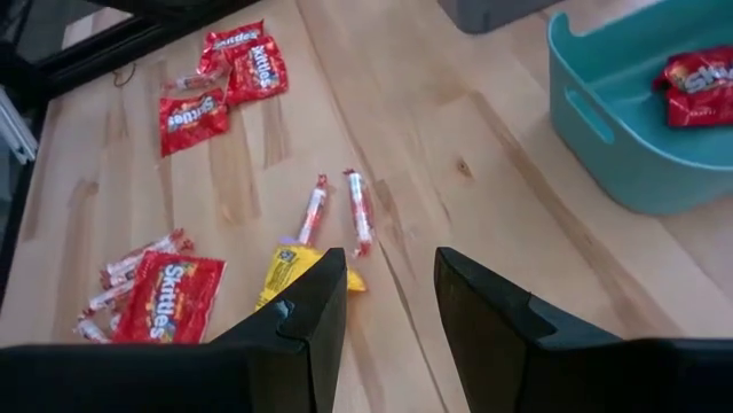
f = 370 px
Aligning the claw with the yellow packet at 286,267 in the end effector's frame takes 68 mm to the left and 82 mm down.
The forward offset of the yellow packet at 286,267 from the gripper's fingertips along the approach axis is 140 mm.
